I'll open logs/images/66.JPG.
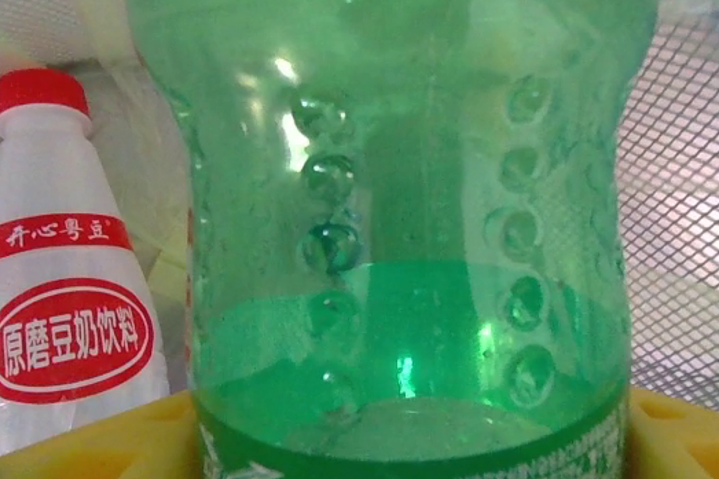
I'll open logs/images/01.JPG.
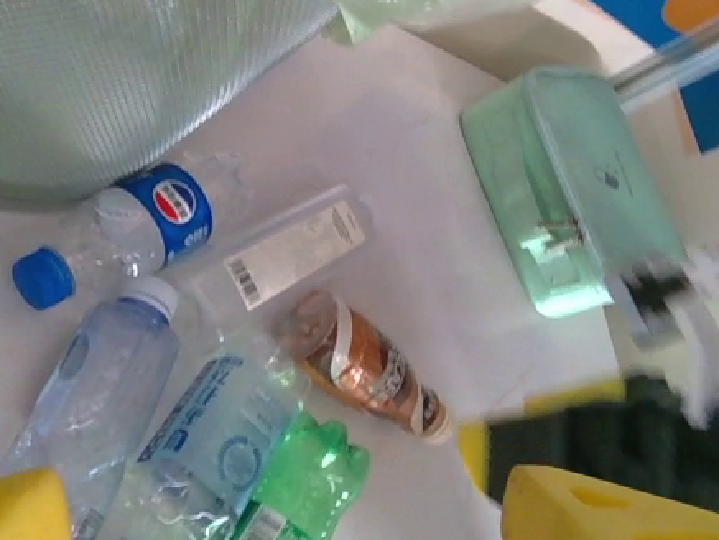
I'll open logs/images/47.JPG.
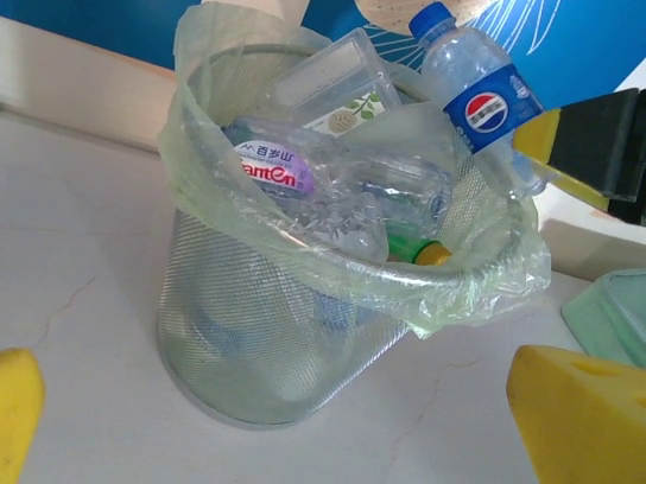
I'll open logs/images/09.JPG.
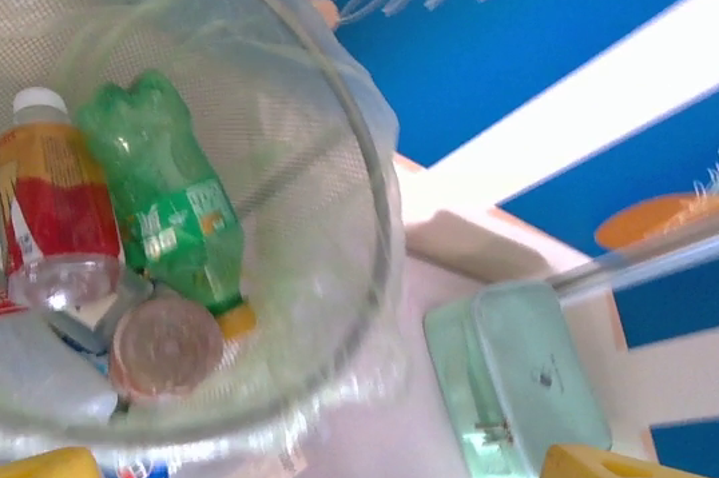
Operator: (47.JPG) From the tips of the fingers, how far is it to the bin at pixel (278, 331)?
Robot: The straight-line distance between the gripper tips and the bin at pixel (278, 331) is 23 cm.
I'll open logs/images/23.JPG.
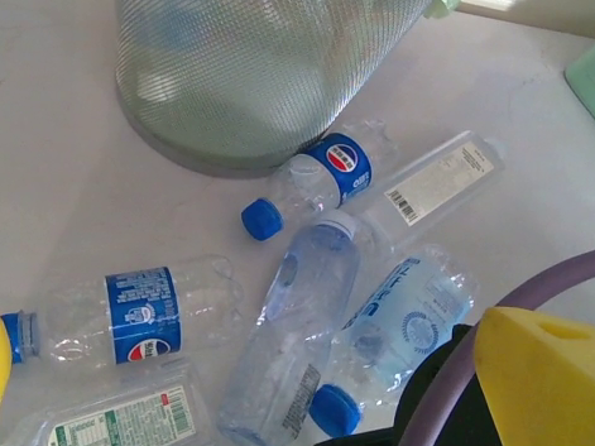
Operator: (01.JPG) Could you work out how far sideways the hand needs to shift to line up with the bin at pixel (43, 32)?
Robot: Relative to the jaws, the side-to-side position of the bin at pixel (43, 32) is 8 cm to the left.
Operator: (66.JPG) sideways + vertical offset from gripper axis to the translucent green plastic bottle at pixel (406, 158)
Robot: The sideways and vertical offset from the gripper's axis to the translucent green plastic bottle at pixel (406, 158) is 0 cm to the left and 5 cm up.
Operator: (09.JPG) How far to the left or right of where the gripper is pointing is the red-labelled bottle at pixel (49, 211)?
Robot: The left/right displacement of the red-labelled bottle at pixel (49, 211) relative to the tool tip is 14 cm to the left.
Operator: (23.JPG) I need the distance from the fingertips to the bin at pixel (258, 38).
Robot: The distance from the fingertips to the bin at pixel (258, 38) is 22 cm.
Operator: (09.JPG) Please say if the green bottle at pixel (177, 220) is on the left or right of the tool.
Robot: The green bottle at pixel (177, 220) is positioned to the gripper's left.
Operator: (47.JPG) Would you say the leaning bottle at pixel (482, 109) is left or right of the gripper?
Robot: Measured against the claw, the leaning bottle at pixel (482, 109) lies right.
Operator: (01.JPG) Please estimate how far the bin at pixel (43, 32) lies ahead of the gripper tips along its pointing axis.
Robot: The approach-axis offset between the TCP and the bin at pixel (43, 32) is 17 cm.
